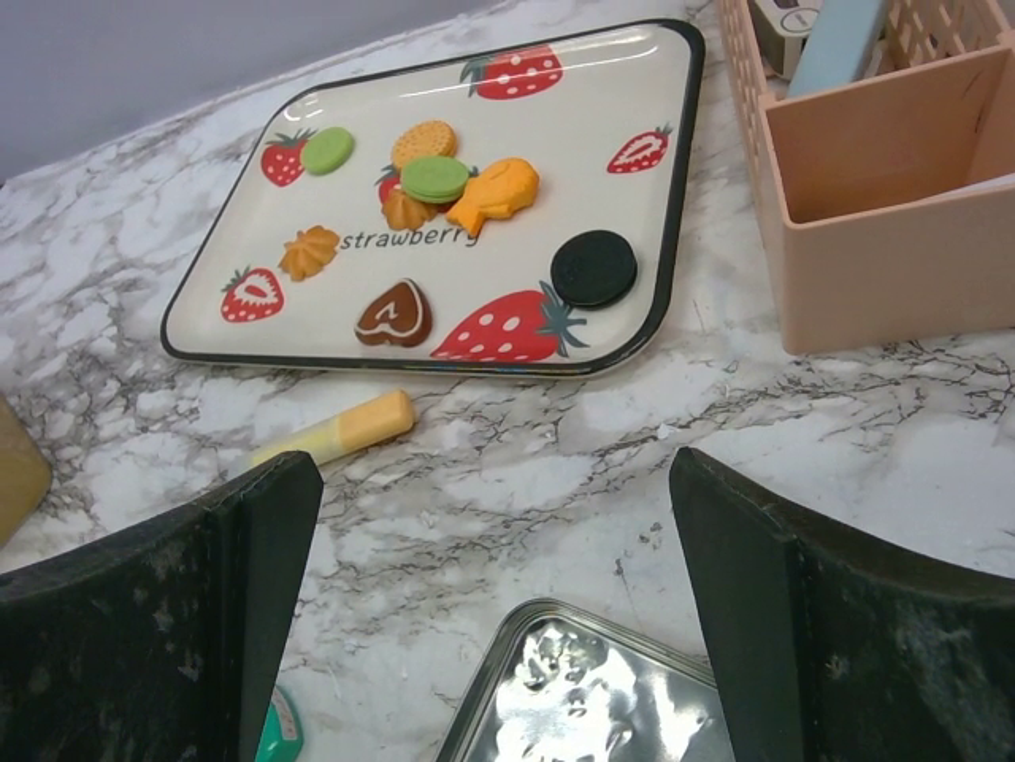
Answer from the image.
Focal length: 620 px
Ignore everything else; how wide is the brown heart?
Approx. 4.3 cm
